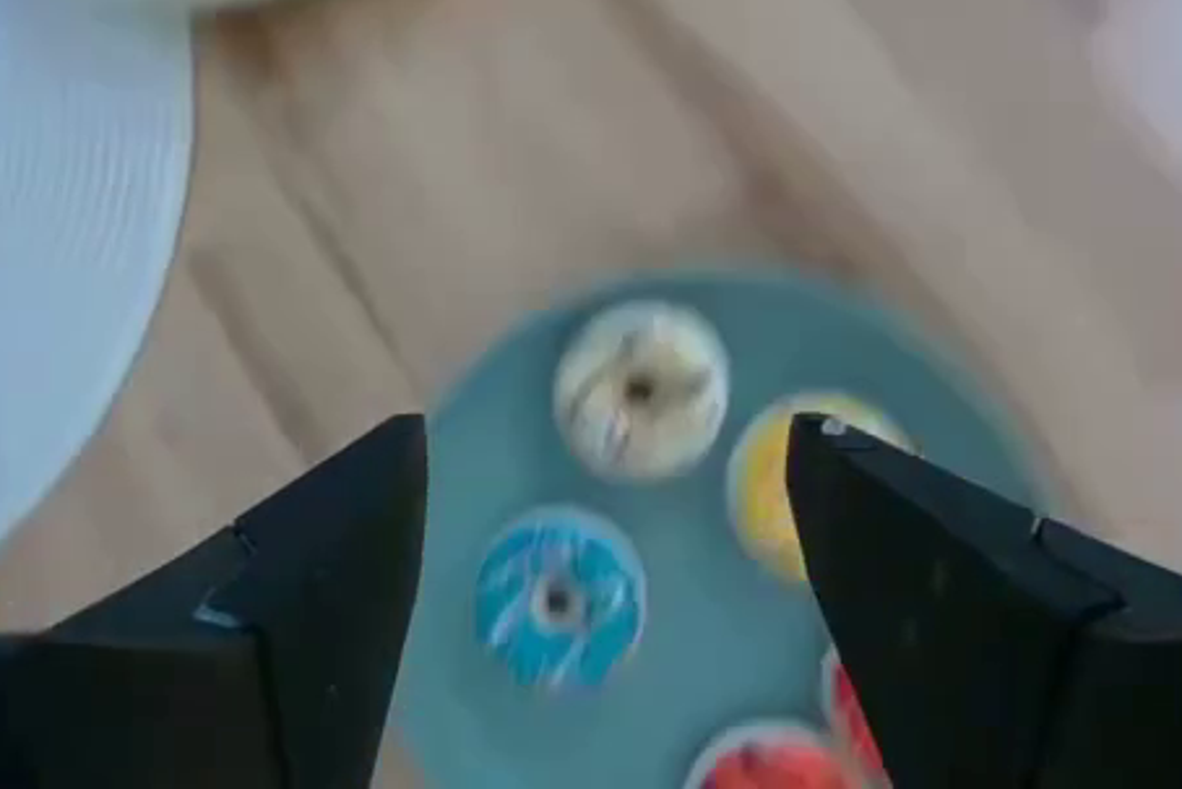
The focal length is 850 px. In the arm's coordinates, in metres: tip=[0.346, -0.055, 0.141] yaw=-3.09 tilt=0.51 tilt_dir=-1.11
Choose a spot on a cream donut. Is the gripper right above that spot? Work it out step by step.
Cream donut: at (644, 384)
Spot straight below the gripper: (680, 428)
Gap right in the picture ~ -0.010 m
Gap up in the picture ~ 0.012 m
Picture right, in the arm's axes = (cos(yaw), sin(yaw)) = (cos(-3.09), sin(-3.09)) = (-0.999, -0.052)
Picture up, in the arm's axes = (-sin(yaw), cos(yaw)) = (0.052, -0.999)
Move = gap right * picture right + gap up * picture up = -0.010 * (-0.999, -0.052) + 0.012 * (0.052, -0.999) = (0.011, -0.011) m
New position = tip + move = (0.346, -0.055) + (0.011, -0.011) = (0.357, -0.066) m
Distance to move = sqrt(0.011**2 + (-0.011)**2) = 0.016 m
Lined up (within 0.02 m)? 0.016 < 0.02, so yes
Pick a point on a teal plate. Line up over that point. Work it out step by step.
Teal plate: at (967, 451)
Spot straight below the gripper: (680, 428)
Gap right in the picture ~ 0.076 m
Gap up in the picture ~ -0.006 m
Picture right, in the arm's axes = (cos(yaw), sin(yaw)) = (cos(-3.09), sin(-3.09)) = (-0.999, -0.052)
Picture up, in the arm's axes = (-sin(yaw), cos(yaw)) = (0.052, -0.999)
Move = gap right * picture right + gap up * picture up = 0.076 * (-0.999, -0.052) + (-0.006) * (0.052, -0.999) = (-0.076, 0.002) m
New position = tip + move = (0.346, -0.055) + (-0.076, 0.002) = (0.270, -0.053) m
Distance to move = sqrt((-0.076)**2 + 0.002**2) = 0.076 m
Lined up to begin with (within 0.02 m)? 0.076 >= 0.02, so no
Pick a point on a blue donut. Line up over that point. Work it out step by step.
Blue donut: at (561, 595)
Spot straight below the gripper: (680, 428)
Gap right in the picture ~ -0.033 m
Gap up in the picture ~ -0.047 m
Picture right, in the arm's axes = (cos(yaw), sin(yaw)) = (cos(-3.09), sin(-3.09)) = (-0.999, -0.052)
Picture up, in the arm's axes = (-sin(yaw), cos(yaw)) = (0.052, -0.999)
Move = gap right * picture right + gap up * picture up = -0.033 * (-0.999, -0.052) + (-0.047) * (0.052, -0.999) = (0.031, 0.049) m
New position = tip + move = (0.346, -0.055) + (0.031, 0.049) = (0.377, -0.006) m
Distance to move = sqrt(0.031**2 + 0.049**2) = 0.058 m
Lined up to begin with (within 0.02 m)? 0.058 >= 0.02, so no
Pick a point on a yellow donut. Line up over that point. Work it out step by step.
Yellow donut: at (764, 488)
Spot straight below the gripper: (680, 428)
Gap right in the picture ~ 0.022 m
Gap up in the picture ~ -0.016 m
Picture right, in the arm's axes = (cos(yaw), sin(yaw)) = (cos(-3.09), sin(-3.09)) = (-0.999, -0.052)
Picture up, in the arm's axes = (-sin(yaw), cos(yaw)) = (0.052, -0.999)
Move = gap right * picture right + gap up * picture up = 0.022 * (-0.999, -0.052) + (-0.016) * (0.052, -0.999) = (-0.023, 0.015) m
New position = tip + move = (0.346, -0.055) + (-0.023, 0.015) = (0.323, -0.040) m
Distance to move = sqrt((-0.023)**2 + 0.015**2) = 0.027 m
Lined up to begin with (within 0.02 m)? 0.027 >= 0.02, so no
